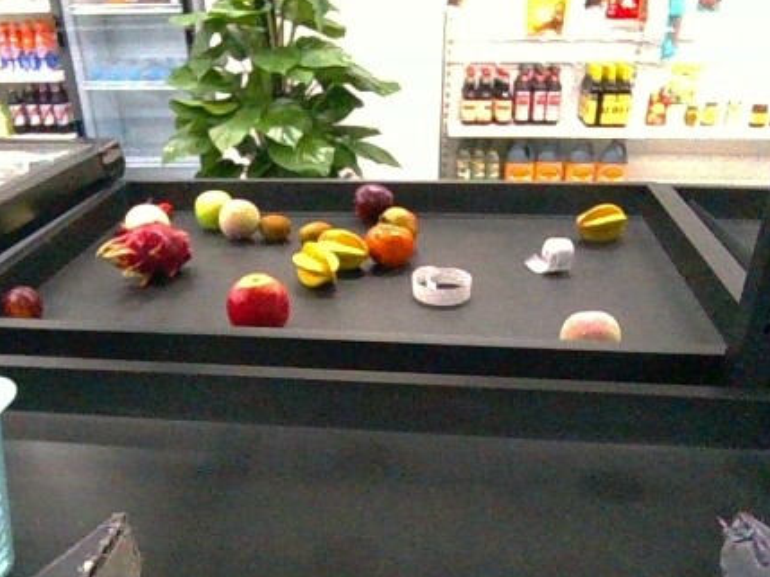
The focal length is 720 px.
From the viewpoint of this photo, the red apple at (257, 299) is 105.0 centimetres away.
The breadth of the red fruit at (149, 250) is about 8.9 centimetres.
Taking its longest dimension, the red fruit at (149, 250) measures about 14.2 centimetres.
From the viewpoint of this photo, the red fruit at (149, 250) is 121.1 centimetres away.
